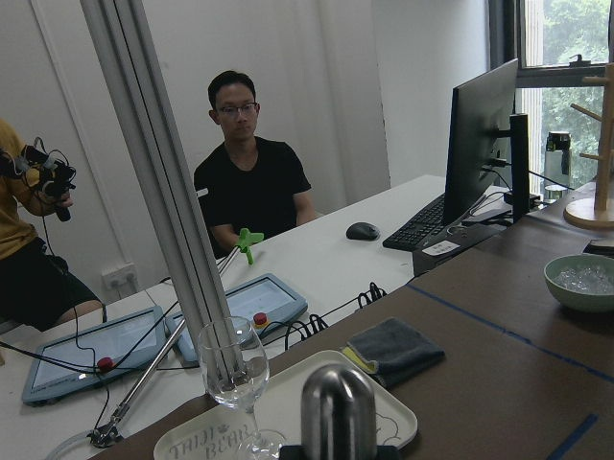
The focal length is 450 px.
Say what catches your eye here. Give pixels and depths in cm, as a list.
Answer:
- steel muddler (337, 412): 14.3 cm

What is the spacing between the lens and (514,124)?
1103 millimetres

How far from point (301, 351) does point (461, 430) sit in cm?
29.0

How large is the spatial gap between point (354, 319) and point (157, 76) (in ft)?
1.715

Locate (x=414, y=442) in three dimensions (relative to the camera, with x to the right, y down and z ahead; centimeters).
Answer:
(13.4, 26.3, 55.8)

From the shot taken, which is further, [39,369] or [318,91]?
[318,91]

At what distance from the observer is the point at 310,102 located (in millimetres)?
2688

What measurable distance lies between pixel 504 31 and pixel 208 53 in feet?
5.801

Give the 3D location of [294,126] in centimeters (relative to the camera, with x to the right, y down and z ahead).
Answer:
(-8.7, -68.9, 288.1)

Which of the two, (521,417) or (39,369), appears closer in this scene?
(521,417)

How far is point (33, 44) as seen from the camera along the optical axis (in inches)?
79.86

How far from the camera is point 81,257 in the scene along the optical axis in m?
2.380

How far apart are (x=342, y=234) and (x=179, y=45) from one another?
1.591m

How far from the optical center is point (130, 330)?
108.0 centimetres

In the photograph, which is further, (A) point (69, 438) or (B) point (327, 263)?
(B) point (327, 263)

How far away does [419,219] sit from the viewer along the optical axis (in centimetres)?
141.1

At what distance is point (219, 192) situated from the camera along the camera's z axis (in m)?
1.785

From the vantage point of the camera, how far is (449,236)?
1.155 meters
